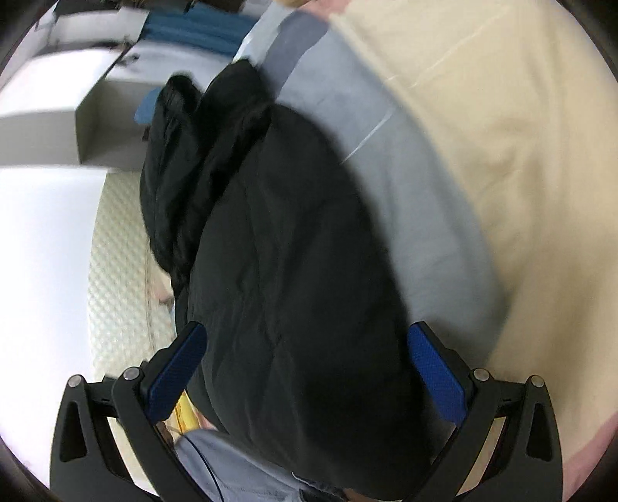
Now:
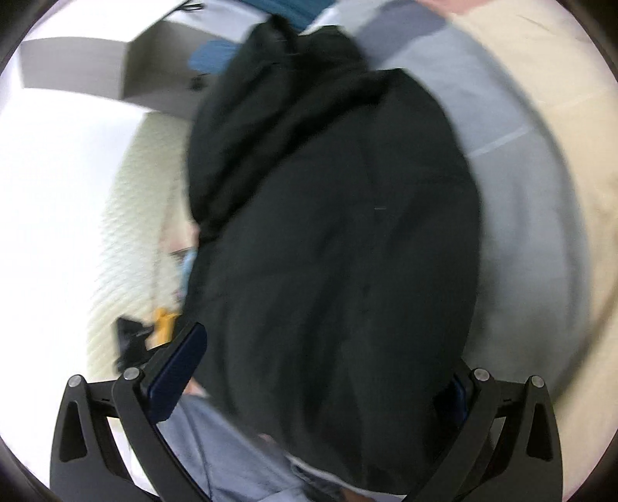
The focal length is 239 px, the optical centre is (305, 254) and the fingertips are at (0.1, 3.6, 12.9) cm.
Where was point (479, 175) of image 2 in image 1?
[356, 176]
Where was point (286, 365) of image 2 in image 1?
[233, 381]
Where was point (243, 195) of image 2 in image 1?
[195, 241]
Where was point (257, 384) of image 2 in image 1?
[223, 402]
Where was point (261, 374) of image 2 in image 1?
[222, 393]
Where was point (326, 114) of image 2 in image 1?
[233, 156]
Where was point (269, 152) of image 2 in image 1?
[201, 199]
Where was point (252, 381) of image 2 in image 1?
[219, 399]
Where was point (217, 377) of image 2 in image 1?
[206, 403]
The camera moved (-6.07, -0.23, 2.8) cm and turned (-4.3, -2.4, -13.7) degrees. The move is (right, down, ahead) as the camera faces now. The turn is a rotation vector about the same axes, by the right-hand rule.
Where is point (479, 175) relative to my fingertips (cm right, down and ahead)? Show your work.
Match in image 1: (356, 176)
Lens distortion: too large to triangulate
Depth by eye: about 11.8 cm
Right of the camera: about 11.3 cm
Down from the camera: about -5.1 cm
From the fingertips = (right, down, depth) - fingertips = (11.3, -5.1, 11.8) - (0.1, 3.6, 12.9) = (11.2, -8.7, -1.1) cm
Between the fingers? no
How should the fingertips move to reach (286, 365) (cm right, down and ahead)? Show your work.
Match in image 1: (233, 381)
Lens distortion: too large to triangulate
Depth by eye: about 16.3 cm
Right of the camera: about -1.5 cm
Down from the camera: about 8.2 cm
From the fingertips = (right, down, depth) - fingertips = (-1.5, 8.2, 16.3) - (0.1, 3.6, 12.9) = (-1.6, 4.6, 3.4) cm
Between the fingers? no
